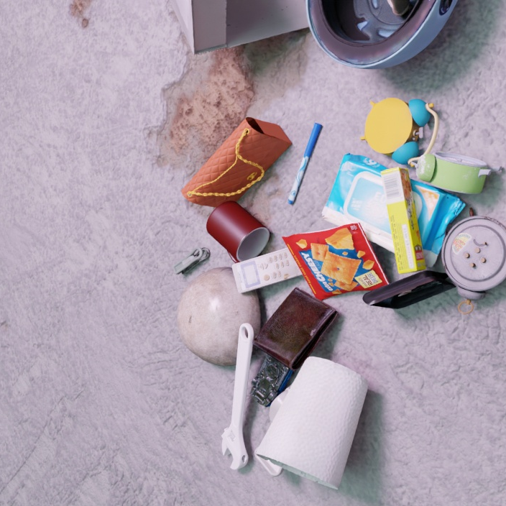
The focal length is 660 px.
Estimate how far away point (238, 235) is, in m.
1.10
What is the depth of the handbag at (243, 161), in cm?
110.8
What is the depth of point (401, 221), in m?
0.91
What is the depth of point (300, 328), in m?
1.05
